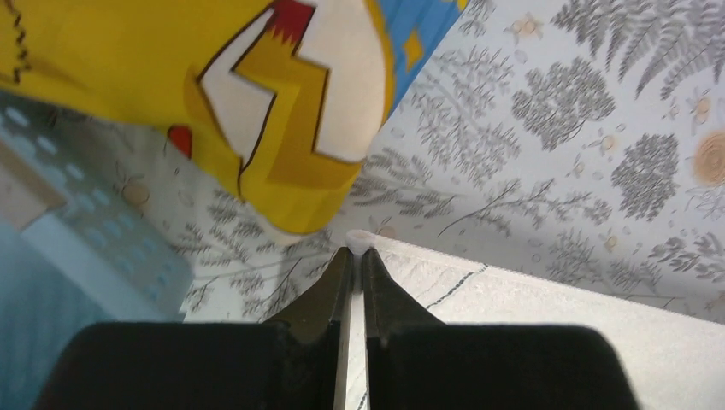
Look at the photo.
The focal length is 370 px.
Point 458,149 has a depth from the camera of 22 cm.
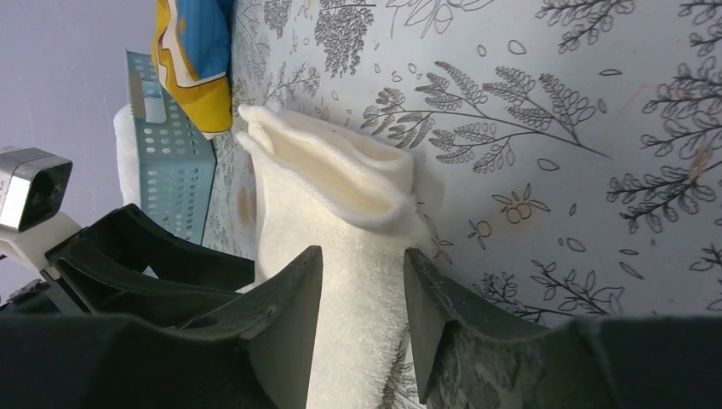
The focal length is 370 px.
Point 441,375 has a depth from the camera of 7 cm.
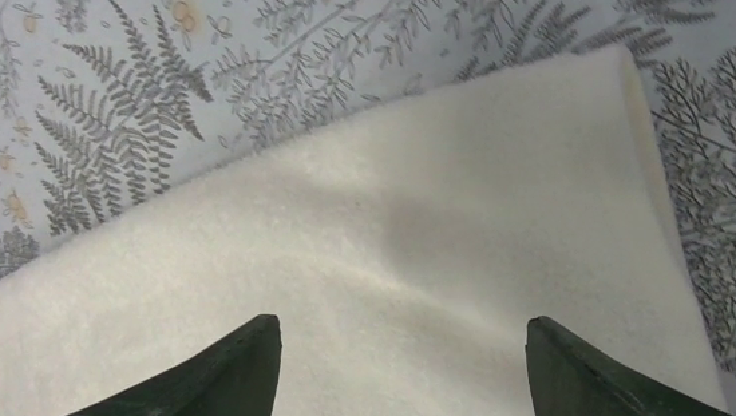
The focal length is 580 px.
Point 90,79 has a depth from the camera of 30 cm.
